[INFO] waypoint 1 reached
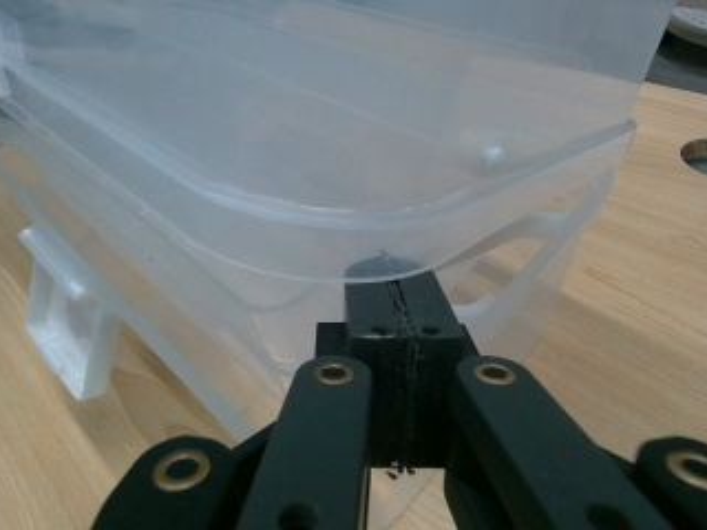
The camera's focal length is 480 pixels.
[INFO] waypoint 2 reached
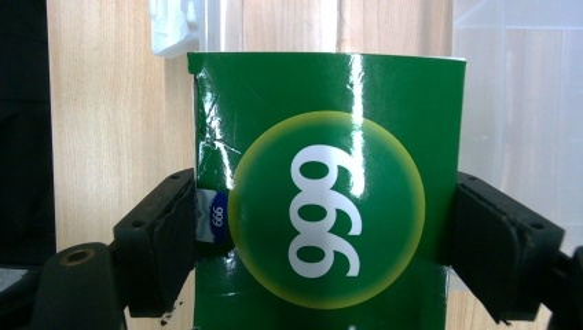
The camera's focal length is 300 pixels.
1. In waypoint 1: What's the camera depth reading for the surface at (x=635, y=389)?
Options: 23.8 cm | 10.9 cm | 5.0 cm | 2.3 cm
23.8 cm
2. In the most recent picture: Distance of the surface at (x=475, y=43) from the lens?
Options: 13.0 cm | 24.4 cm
24.4 cm
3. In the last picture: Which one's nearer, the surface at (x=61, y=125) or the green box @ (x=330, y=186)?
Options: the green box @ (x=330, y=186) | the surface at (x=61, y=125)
the green box @ (x=330, y=186)
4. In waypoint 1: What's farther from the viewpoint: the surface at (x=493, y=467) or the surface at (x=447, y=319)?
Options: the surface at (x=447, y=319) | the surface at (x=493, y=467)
the surface at (x=447, y=319)
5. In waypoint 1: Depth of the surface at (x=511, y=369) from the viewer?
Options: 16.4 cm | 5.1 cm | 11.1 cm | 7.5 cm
7.5 cm
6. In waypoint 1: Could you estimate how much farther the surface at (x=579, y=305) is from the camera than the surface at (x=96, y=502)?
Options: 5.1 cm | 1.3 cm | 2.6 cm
5.1 cm
